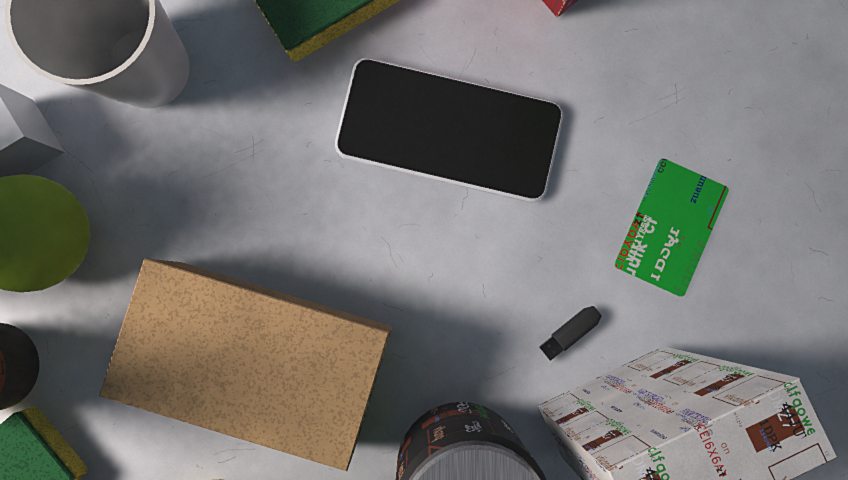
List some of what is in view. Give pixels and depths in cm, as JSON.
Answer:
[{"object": "cup", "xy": [102, 47], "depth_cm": 49.3}]

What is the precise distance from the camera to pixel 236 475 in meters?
0.49

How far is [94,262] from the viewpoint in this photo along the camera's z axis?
0.50m

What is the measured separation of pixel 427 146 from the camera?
49.8 centimetres

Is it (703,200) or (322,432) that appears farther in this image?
(703,200)

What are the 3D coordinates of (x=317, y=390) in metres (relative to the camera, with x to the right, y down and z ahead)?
(-0.064, 0.090, 0.425)

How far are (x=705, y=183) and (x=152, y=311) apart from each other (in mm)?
381

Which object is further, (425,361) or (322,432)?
(425,361)

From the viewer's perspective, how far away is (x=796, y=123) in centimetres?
51.2

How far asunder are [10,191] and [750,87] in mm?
501

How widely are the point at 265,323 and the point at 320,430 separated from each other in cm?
7.2

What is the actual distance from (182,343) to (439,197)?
197 mm

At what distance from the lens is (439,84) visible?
1.645 ft

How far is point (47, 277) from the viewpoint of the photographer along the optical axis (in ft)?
1.47

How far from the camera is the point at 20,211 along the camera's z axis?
0.43 meters

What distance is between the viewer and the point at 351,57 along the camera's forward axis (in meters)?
0.51

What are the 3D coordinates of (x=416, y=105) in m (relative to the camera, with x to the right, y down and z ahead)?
(-0.005, -0.094, 0.500)

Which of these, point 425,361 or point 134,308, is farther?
point 425,361
